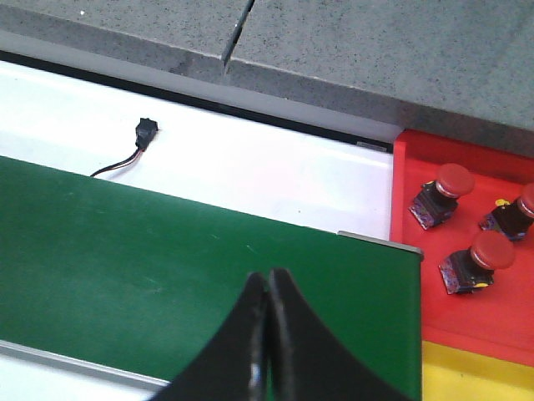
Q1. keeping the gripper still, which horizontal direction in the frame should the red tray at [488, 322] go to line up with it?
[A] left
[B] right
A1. [A] left

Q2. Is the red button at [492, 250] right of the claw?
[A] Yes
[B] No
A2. [A] Yes

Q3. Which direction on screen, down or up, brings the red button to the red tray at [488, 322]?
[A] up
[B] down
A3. [B] down

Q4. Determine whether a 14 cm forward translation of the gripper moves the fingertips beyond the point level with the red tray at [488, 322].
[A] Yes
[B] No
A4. [B] No

